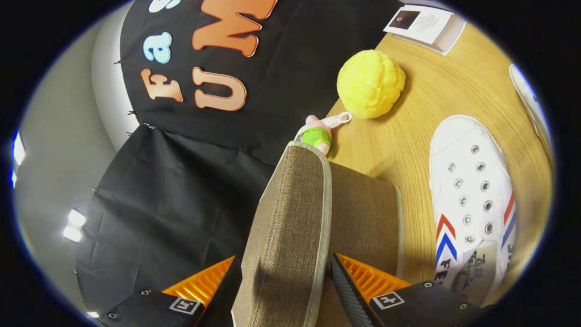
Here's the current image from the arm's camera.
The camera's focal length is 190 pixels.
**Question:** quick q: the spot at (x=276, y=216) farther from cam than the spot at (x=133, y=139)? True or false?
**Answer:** False.

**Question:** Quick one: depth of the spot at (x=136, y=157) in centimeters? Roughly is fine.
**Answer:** Approximately 106 centimeters.

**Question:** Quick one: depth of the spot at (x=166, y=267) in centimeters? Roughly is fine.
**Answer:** Approximately 69 centimeters.

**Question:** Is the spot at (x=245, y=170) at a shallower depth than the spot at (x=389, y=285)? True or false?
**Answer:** False.

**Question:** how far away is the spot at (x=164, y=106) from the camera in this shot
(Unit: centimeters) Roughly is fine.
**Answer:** Approximately 102 centimeters.

